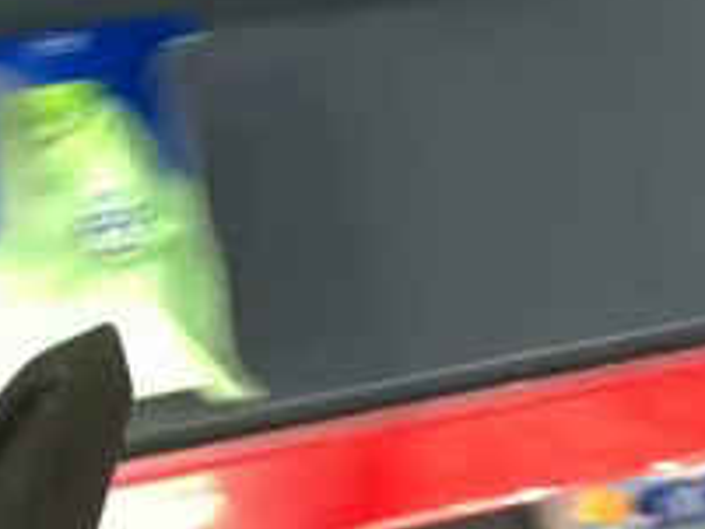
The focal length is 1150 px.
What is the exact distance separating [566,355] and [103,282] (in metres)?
0.13

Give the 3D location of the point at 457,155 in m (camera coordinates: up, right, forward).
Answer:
(0.034, 0.034, 0.374)

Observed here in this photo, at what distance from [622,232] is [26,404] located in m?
0.27

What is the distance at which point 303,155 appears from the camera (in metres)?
0.38

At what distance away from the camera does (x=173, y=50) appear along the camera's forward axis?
0.40m

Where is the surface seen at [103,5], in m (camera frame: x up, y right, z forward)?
(0.084, -0.081, 0.412)

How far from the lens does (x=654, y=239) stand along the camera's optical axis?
356 millimetres

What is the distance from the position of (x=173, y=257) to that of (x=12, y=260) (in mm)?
39

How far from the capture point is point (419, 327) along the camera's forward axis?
343 millimetres

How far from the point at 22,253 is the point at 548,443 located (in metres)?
0.15

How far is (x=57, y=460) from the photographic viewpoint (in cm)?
10.8

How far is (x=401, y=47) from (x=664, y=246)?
0.365 feet

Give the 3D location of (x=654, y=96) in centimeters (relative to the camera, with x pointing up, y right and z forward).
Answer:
(5.5, 9.9, 38.4)

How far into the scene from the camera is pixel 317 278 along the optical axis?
0.35 m

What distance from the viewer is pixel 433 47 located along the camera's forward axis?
0.40 metres

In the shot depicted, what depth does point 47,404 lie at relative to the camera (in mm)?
109

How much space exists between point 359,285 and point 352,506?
66 millimetres

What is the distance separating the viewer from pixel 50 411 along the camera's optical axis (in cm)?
10.9
